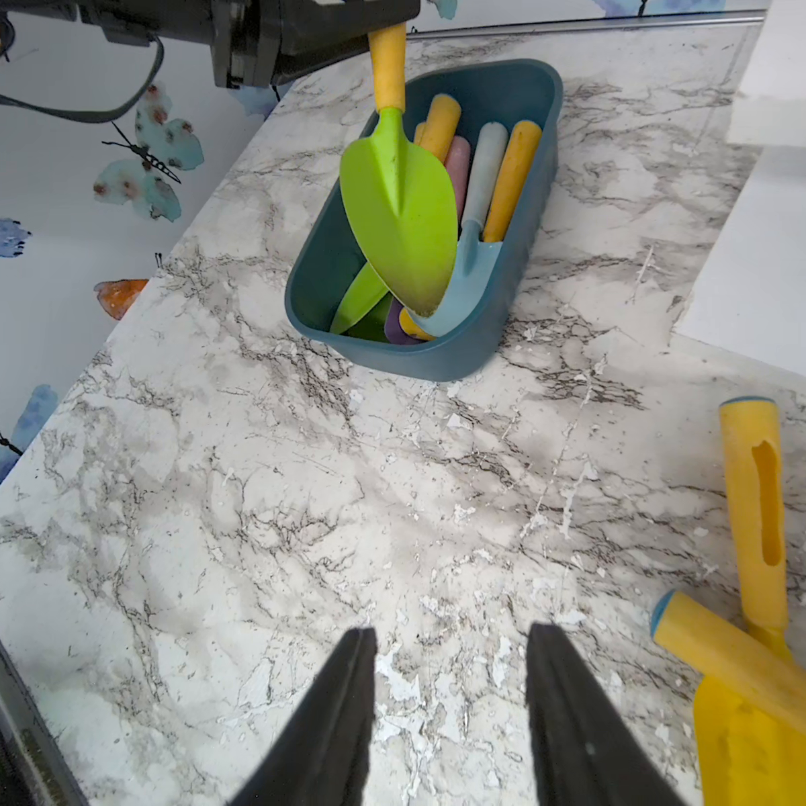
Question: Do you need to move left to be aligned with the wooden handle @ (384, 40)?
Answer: Yes.

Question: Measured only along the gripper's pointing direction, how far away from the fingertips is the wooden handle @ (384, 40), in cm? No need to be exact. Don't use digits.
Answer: Twenty centimetres.

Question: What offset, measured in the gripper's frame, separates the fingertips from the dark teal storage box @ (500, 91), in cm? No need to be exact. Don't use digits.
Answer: Five centimetres right, thirteen centimetres up, thirty-seven centimetres forward.

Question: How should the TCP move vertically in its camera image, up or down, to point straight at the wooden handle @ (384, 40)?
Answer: Up.

